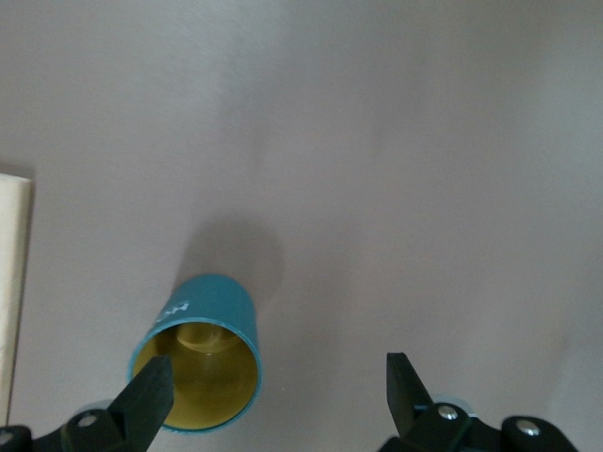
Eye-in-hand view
### Can you see whether point column 253, row 308 or point column 564, row 396 is farther from the camera?
point column 564, row 396

### Check whether point column 104, row 422 lies at a greater depth than point column 299, row 232.
No

### Estimate depth: point column 576, row 196. Report lengths in mm. Number only.
355

### how far between point column 57, row 377 and point column 576, row 196
Report lengths in mm. Number only.
503

### What's the depth to point column 57, row 377? Report lengths in mm. Number only.
304

### How far does the camera sit from point column 467, row 286? Report lengths in mm. Number only.
353

